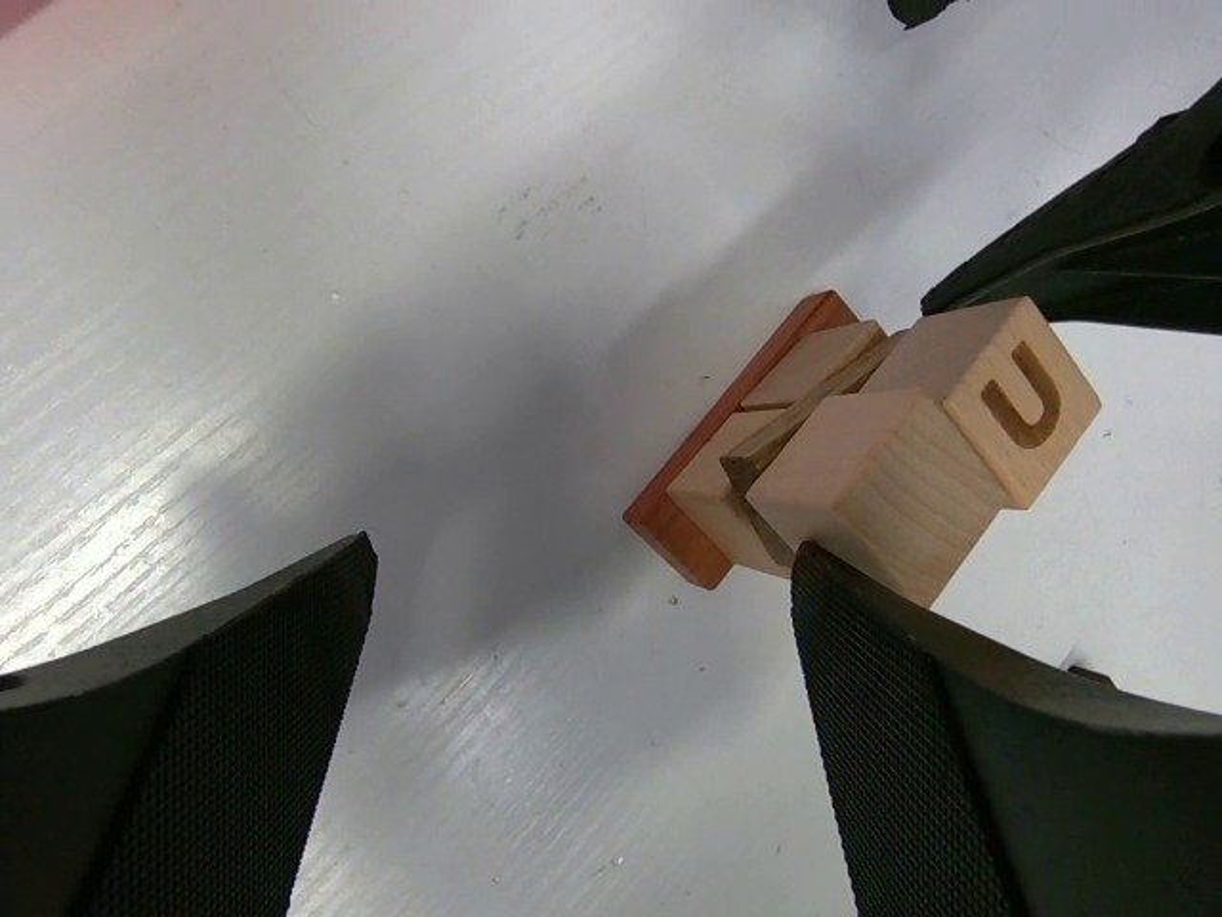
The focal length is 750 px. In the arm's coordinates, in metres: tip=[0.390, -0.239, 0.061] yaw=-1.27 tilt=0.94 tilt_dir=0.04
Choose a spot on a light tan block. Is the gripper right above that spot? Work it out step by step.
Light tan block: at (995, 363)
Where the gripper would land: (522, 532)
Error right in the picture: about 0.070 m
Error up in the picture: about 0.036 m
Picture right, in the arm's axes = (cos(yaw), sin(yaw)) = (cos(-1.27), sin(-1.27)) = (0.296, -0.955)
Picture up, in the arm's axes = (-sin(yaw), cos(yaw)) = (0.955, 0.296)
Move = error right * picture right + error up * picture up = 0.070 * (0.296, -0.955) + 0.036 * (0.955, 0.296) = (0.055, -0.056) m
Target = tip + move = (0.390, -0.239) + (0.055, -0.056) = (0.445, -0.295) m
Distance to move = sqrt(0.055^2 + (-0.056)^2) = 0.078 m
Lined up (within 0.02 m)? 0.078 >= 0.02, so no
